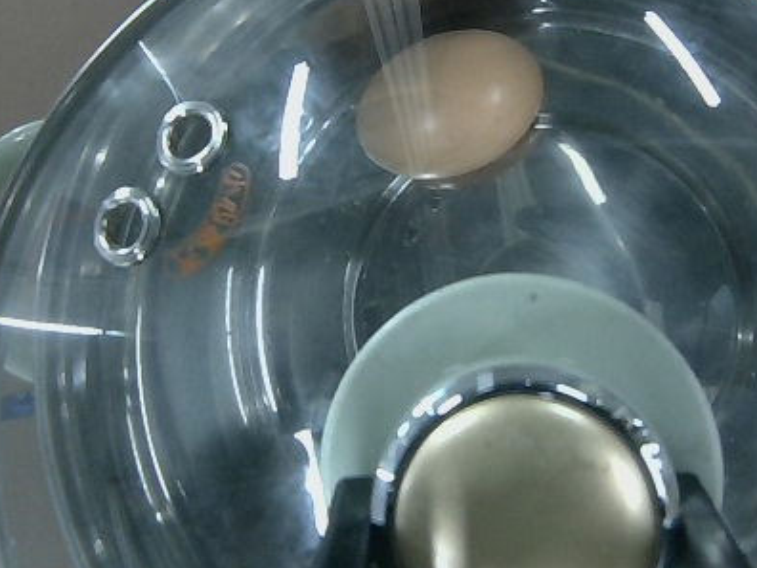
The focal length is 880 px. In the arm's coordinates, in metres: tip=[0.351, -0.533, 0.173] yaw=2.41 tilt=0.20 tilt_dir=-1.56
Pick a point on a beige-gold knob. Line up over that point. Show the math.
Beige-gold knob: at (526, 517)
Going straight down, the gripper lands at: (516, 531)
Error right in the picture ~ 0.004 m
Error up in the picture ~ 0.009 m
Picture right, in the arm's axes = (cos(yaw), sin(yaw)) = (cos(2.41), sin(2.41)) = (-0.744, 0.668)
Picture up, in the arm's axes = (-sin(yaw), cos(yaw)) = (-0.668, -0.744)
Move = error right * picture right + error up * picture up = 0.004 * (-0.744, 0.668) + 0.009 * (-0.668, -0.744) = (-0.009, -0.004) m
Goal = tip + move = (0.351, -0.533) + (-0.009, -0.004) = (0.342, -0.537) m
Length of the move = sqrt((-0.009)**2 + (-0.004)**2) = 0.010 m
Lined up before the move (within 0.02 m)? 0.010 < 0.02, so yes
